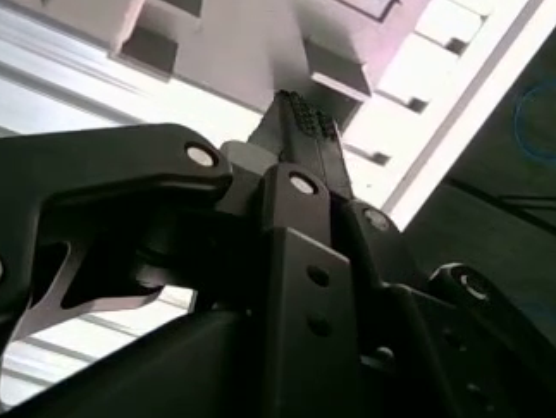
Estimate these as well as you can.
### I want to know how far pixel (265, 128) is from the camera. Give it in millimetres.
From the viewpoint of this photo, pixel (265, 128) is 163mm away.

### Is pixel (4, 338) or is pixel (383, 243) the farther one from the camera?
Between pixel (4, 338) and pixel (383, 243), the greater distance from the camera belongs to pixel (383, 243).

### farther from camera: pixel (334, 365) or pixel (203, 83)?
Of pixel (334, 365) and pixel (203, 83), the one farther from the camera is pixel (203, 83).

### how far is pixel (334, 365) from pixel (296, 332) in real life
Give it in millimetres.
A straight line from pixel (296, 332) to pixel (334, 365) would be 6mm long.

